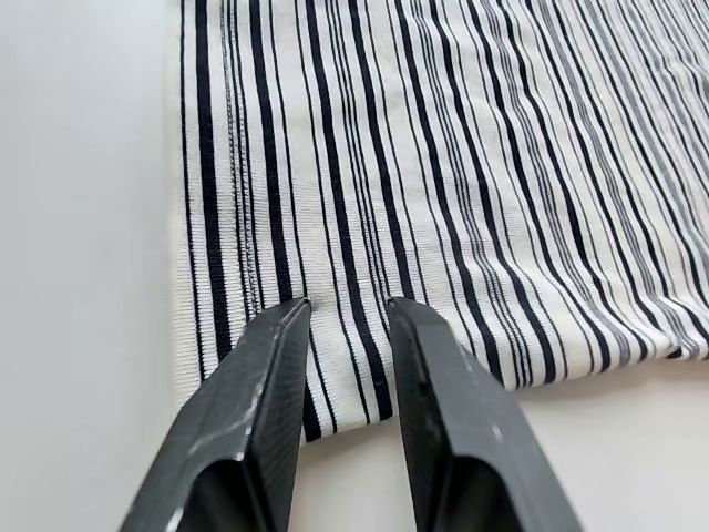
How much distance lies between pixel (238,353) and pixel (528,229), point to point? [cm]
approx. 11.3 cm
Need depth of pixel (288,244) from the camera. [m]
approx. 0.105 m
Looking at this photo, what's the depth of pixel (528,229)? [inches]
approx. 5.0 in
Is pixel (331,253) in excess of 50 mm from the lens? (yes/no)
yes
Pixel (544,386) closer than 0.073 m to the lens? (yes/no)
no
